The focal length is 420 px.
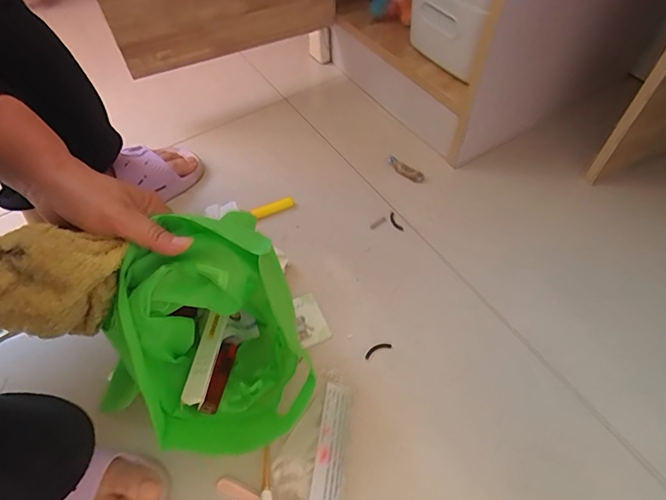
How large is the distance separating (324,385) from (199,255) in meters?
0.196

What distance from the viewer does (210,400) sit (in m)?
0.384

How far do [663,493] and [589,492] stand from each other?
0.061 metres

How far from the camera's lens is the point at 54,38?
0.438m

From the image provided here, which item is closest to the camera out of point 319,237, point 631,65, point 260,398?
point 260,398

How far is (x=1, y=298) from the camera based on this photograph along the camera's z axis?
0.261 m

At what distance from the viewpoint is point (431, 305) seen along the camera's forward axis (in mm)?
483

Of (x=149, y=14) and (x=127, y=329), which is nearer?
(x=127, y=329)

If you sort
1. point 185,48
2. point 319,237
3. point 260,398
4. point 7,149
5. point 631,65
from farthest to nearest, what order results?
point 631,65
point 185,48
point 319,237
point 260,398
point 7,149

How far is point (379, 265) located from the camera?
20.39 inches

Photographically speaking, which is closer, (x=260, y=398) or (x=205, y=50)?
(x=260, y=398)

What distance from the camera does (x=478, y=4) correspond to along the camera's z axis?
1.570ft

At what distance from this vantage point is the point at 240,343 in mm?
448

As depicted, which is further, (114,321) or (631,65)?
(631,65)

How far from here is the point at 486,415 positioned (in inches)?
16.18

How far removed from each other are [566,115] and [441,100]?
234 mm

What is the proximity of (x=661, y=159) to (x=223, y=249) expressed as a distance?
0.626 m

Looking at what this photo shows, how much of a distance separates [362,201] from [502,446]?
332mm

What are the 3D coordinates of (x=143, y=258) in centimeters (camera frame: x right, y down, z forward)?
(-14.0, 0.6, 31.1)

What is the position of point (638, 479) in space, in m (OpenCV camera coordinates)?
(0.267, 0.201, 0.369)

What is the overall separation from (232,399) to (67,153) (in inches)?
10.08

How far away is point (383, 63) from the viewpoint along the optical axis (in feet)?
2.094

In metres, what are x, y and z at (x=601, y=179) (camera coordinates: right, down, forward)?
(0.373, -0.097, 0.586)
